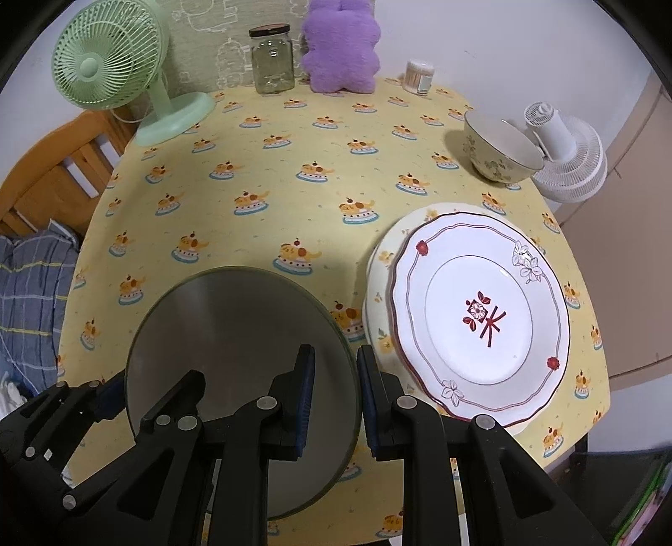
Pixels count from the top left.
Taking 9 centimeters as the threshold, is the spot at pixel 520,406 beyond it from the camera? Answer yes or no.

yes

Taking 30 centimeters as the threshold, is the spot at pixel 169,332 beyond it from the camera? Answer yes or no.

no

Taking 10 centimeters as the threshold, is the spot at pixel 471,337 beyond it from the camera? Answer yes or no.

yes

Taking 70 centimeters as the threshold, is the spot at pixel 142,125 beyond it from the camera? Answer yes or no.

no

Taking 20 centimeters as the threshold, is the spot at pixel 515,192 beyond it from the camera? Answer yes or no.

yes

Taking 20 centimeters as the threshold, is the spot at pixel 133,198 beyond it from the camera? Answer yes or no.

yes

